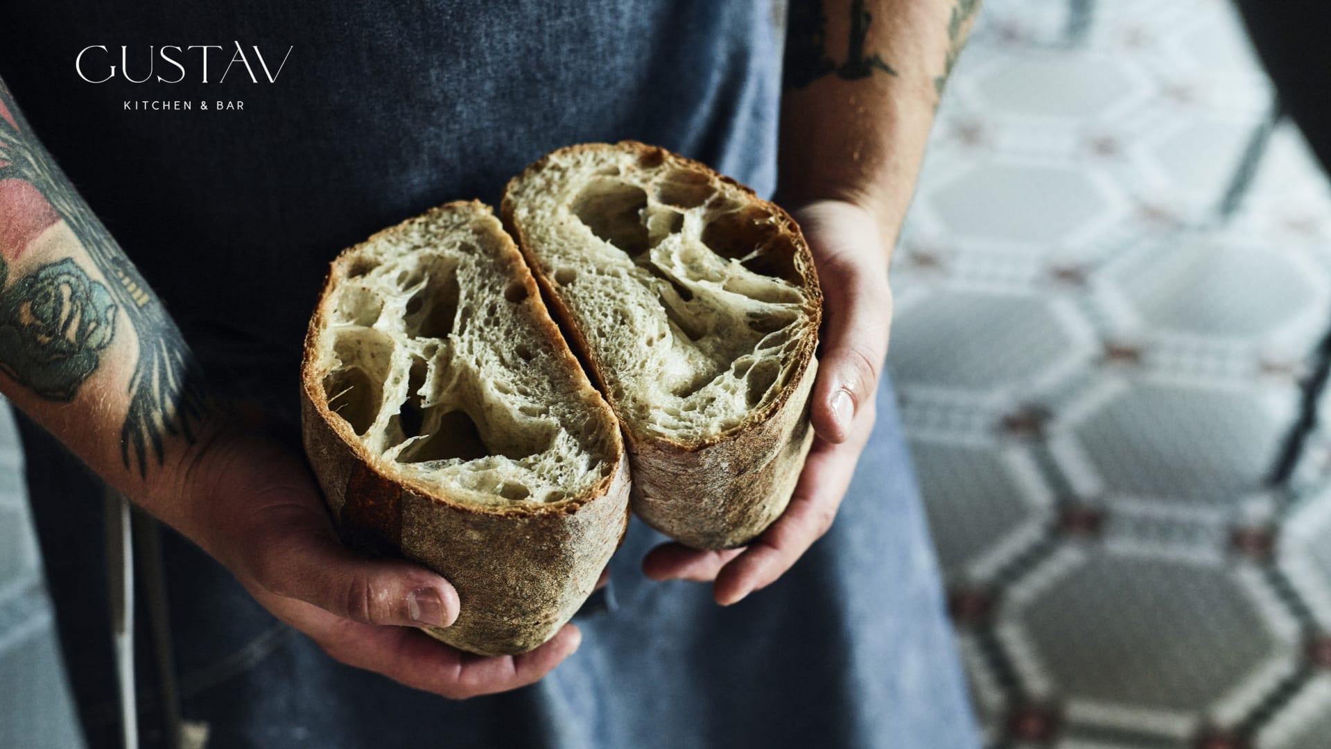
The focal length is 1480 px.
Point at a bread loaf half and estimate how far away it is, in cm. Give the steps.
Pixel: (461, 426)
Edge pixels: (381, 235), (552, 634)
Size in the image = sqrt((552 - 381)**2 + (634 - 235)**2) = 434 px
Actual size ~ 18.5 cm
Depth = focal length * actual size / size in the image = 1480 * 18.5 / 434 = 63.1 cm
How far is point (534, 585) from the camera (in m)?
0.61
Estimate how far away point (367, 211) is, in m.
0.69
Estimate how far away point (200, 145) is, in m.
0.67
